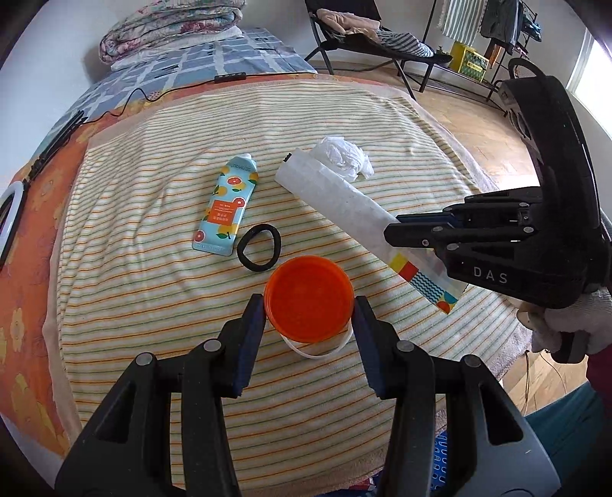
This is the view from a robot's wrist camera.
1. Find the real distance, not the image one, between the blanket at column 300, row 220 and the surface at column 172, row 325. I need it in cm.
14.0
2. Find the real distance, not the image one, between the surface at column 340, row 306 and the orange plastic cap at column 309, row 298. I need it in cm.
1.7
3. Find the real distance, not the image one, between the surface at column 502, row 196 and the surface at column 488, row 117. I need it in cm.
219.9
4. Find the real distance, not the image one, between the surface at column 391, row 75 and the surface at column 413, row 153. I need it in cm.
168.5
